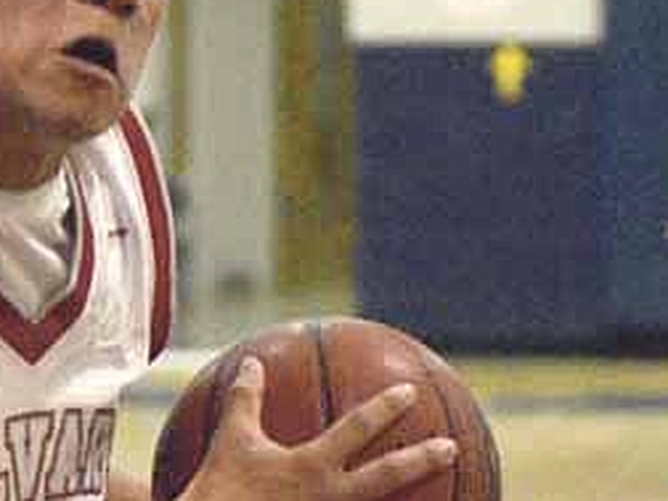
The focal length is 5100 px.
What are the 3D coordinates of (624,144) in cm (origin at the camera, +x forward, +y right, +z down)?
(1872, 106, -39)

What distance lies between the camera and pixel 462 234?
19.0m

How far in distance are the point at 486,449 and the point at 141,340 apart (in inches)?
19.2

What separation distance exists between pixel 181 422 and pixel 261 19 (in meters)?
20.1

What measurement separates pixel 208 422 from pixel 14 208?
0.93 feet

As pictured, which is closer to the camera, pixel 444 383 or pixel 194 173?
pixel 444 383

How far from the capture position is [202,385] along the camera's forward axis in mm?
4404

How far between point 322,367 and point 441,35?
48.1 feet

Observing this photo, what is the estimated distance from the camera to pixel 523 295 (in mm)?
19041

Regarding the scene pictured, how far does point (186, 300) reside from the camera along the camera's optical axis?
71.7 ft

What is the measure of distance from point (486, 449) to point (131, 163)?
1.93 feet

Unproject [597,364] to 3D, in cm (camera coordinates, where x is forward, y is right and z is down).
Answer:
(1901, 98, 42)

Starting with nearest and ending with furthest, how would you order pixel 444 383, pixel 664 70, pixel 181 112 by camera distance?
1. pixel 444 383
2. pixel 664 70
3. pixel 181 112

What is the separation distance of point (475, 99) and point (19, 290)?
14531mm

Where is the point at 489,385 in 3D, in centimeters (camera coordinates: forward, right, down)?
(1765, 54, 47)

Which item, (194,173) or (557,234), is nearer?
(557,234)

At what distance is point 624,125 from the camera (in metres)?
18.7

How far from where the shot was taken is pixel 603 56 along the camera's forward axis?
18.8 metres

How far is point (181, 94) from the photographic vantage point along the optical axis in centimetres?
2430

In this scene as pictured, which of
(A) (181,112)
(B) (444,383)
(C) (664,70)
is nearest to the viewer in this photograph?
(B) (444,383)

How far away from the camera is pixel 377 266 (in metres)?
19.1

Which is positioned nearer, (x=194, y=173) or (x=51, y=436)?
(x=51, y=436)

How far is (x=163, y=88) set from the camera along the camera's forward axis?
2279 centimetres
